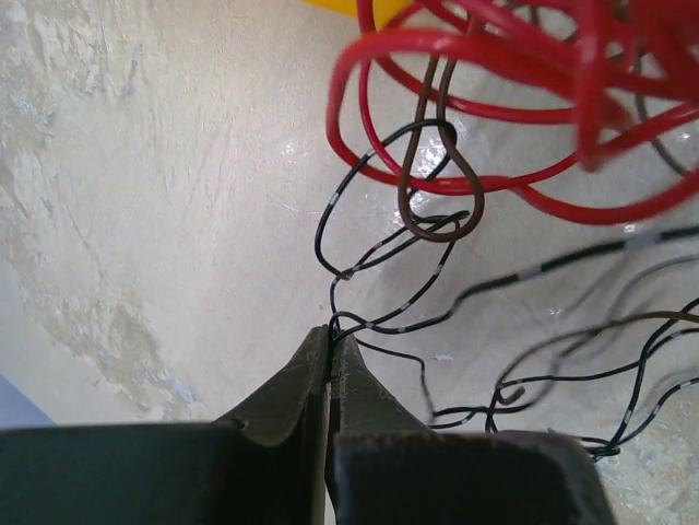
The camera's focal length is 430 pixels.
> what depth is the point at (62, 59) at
8.1 in
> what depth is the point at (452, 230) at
6.0 in
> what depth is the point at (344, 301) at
7.3 in
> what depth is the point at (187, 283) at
8.9 in
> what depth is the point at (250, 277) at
8.0 in
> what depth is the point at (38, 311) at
12.0 in
